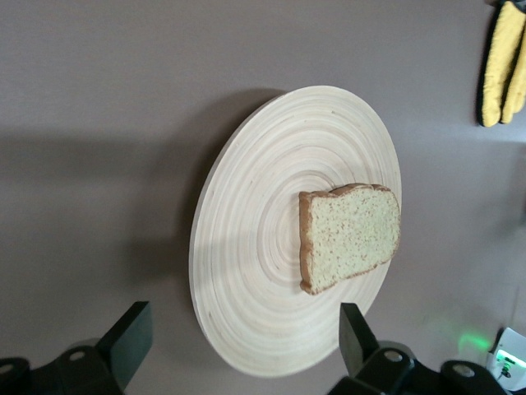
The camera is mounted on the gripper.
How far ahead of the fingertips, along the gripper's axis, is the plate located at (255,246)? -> 155 millimetres
